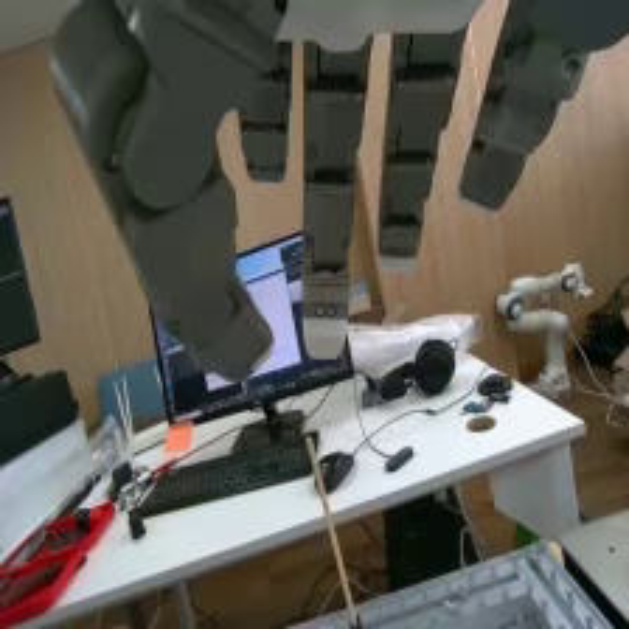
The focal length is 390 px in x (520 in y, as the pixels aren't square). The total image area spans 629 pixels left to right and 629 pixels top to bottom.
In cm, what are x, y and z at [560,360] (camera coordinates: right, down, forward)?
(154.9, 22.9, 245.0)

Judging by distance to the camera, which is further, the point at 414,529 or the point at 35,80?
the point at 35,80

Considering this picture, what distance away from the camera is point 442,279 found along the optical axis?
2.59 meters

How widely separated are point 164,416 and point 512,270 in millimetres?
2496

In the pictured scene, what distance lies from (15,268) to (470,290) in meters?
2.42

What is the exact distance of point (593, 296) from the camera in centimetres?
279.0

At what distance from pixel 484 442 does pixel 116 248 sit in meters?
2.77

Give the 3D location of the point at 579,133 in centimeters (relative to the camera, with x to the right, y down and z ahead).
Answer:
(184.4, -96.0, 269.3)

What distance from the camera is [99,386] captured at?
99.76 inches

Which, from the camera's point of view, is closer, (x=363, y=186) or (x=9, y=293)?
(x=9, y=293)

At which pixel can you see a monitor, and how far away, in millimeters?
(290,329), 1055 millimeters

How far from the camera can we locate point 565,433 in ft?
2.33

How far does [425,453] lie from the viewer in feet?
2.56

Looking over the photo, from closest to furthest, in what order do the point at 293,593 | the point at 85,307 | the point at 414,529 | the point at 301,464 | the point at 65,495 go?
the point at 301,464
the point at 414,529
the point at 65,495
the point at 293,593
the point at 85,307

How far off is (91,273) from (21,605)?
247.0 cm

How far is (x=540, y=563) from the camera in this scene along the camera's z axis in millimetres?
397

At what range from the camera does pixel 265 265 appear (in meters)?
1.07

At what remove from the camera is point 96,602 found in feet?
2.27
